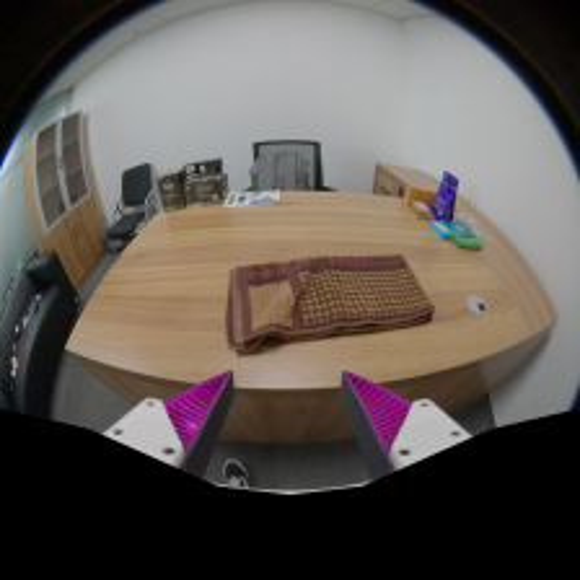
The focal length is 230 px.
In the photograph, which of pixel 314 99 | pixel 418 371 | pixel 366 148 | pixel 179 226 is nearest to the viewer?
pixel 418 371

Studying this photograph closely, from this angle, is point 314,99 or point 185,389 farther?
point 314,99

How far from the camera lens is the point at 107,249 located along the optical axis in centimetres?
188.6

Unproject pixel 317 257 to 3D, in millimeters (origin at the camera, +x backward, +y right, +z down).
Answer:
(-496, 59, -70)

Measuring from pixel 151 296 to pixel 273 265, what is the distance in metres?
0.265

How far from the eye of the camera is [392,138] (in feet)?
4.876

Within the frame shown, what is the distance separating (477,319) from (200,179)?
0.889 meters

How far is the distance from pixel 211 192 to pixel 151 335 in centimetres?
55.2

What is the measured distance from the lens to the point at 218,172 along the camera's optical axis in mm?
668

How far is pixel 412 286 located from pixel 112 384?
0.717 meters

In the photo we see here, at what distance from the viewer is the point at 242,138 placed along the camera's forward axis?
1492mm

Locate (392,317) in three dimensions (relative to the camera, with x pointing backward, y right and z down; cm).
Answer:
(-35.3, 17.1, 4.7)

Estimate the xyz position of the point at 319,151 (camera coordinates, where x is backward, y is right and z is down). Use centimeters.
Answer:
(-118.6, 17.8, -83.5)

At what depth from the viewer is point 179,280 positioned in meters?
0.443

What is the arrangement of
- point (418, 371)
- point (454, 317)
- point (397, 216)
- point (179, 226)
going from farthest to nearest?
point (397, 216) → point (179, 226) → point (454, 317) → point (418, 371)

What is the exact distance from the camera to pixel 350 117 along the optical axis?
1389 mm

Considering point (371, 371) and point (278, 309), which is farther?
point (278, 309)

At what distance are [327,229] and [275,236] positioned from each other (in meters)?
0.144

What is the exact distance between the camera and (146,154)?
1433 mm

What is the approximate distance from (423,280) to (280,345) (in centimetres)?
34.2

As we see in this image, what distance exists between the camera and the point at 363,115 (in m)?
1.364

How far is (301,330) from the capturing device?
0.341 meters

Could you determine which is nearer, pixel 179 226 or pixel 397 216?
pixel 179 226
